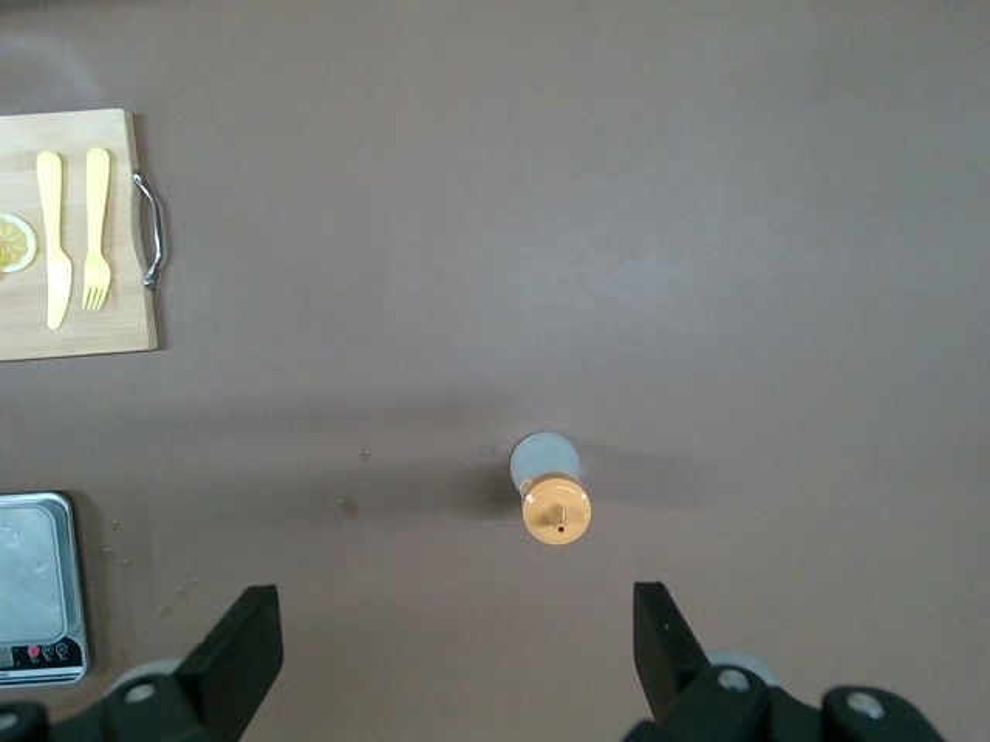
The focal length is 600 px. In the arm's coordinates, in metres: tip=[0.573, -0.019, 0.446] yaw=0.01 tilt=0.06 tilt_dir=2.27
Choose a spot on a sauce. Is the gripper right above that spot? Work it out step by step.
Sauce: pixel (554, 495)
Where the gripper would land: (502, 402)
Gap right in the image ~ 0.043 m
Gap up in the image ~ -0.054 m
Image right, in the arm's axes = (cos(yaw), sin(yaw)) = (cos(0.01), sin(0.01)) = (1.000, 0.010)
Image up, in the arm's axes = (-sin(yaw), cos(yaw)) = (-0.010, 1.000)
Move = gap right * image right + gap up * image up = 0.043 * (1.000, 0.010) + (-0.054) * (-0.010, 1.000) = (0.044, -0.054) m
New position = tip + move = (0.573, -0.019) + (0.044, -0.054) = (0.617, -0.073) m
Length of the move = sqrt(0.044**2 + (-0.054)**2) = 0.070 m
Lined up (within 0.02 m)? 0.070 >= 0.02, so no
